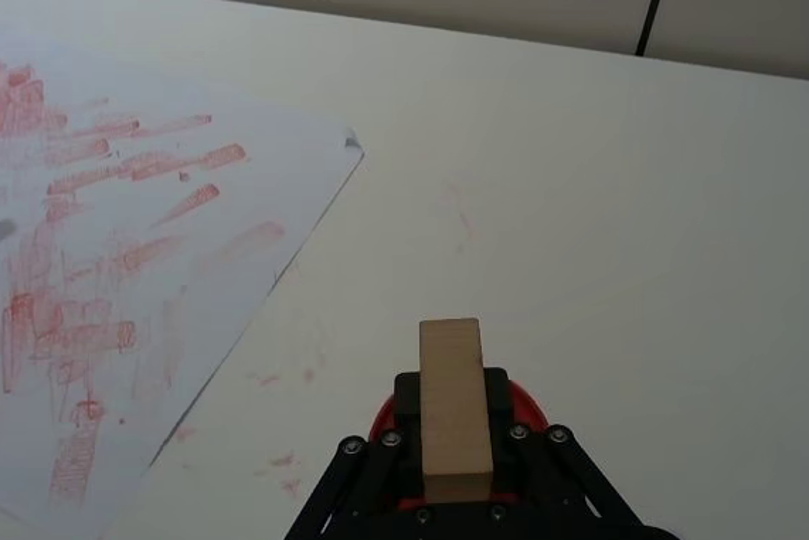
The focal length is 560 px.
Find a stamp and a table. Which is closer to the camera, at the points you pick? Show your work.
Stamp: at (452, 393), depth: about 15.3 cm
Table: at (289, 464), depth: about 19.7 cm
Compare the depths: 15.3 < 19.7
Closer: stamp
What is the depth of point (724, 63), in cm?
31.6
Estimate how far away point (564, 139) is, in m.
0.29
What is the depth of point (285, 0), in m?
0.37
